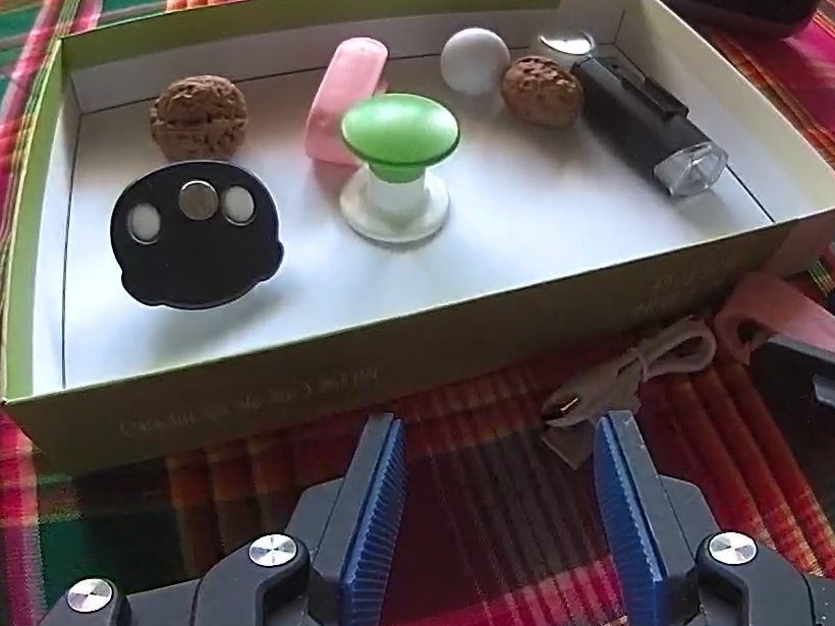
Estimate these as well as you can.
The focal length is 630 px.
Query: Turning the picture 90 degrees clockwise into portrait, which half would hold the green-and-white shallow box located at (557, 245), the top or bottom?
Result: bottom
Query: Suppose the lens faces south horizontally: is the green-and-white shallow box located at (557, 245) more to the west or east of the image centre?
Result: west
